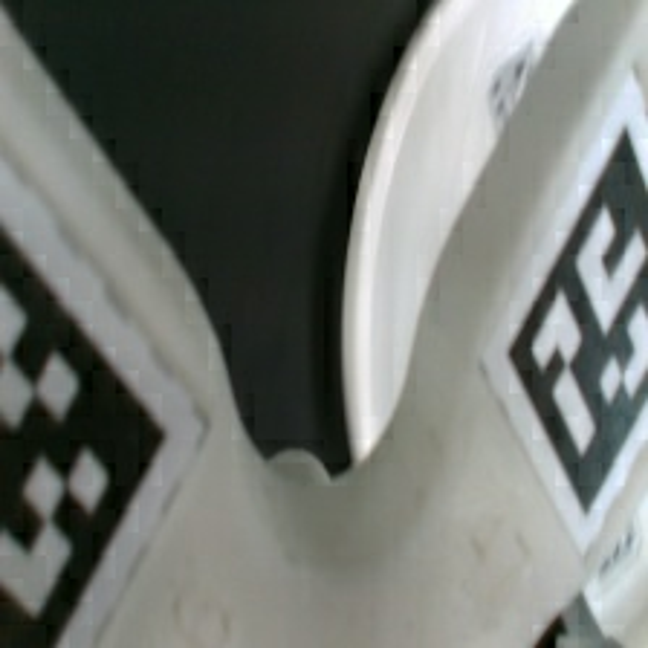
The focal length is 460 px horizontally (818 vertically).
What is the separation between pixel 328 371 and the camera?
188 millimetres

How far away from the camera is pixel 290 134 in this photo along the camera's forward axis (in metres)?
0.179

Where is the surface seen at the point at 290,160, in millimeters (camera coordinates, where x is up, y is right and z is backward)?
(35, -15, -180)

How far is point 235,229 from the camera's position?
17.8 centimetres

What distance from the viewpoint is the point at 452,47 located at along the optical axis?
184mm

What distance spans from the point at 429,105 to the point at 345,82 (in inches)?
1.36

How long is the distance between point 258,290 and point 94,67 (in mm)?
74

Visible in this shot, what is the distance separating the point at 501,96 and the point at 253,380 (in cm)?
12.2

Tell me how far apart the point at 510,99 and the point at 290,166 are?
3.70 inches

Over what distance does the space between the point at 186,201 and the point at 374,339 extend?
3.11 inches

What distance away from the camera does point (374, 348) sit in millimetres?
184

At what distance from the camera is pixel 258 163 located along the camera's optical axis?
0.583 ft

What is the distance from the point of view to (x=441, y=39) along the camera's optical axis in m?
0.179

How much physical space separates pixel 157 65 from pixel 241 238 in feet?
0.152

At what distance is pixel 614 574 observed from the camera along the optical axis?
21.9 centimetres

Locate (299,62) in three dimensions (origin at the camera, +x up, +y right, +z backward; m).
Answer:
(0.056, -0.011, -0.178)

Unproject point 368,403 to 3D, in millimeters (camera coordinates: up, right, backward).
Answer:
(-19, 16, -180)

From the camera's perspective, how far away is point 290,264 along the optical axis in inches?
7.20
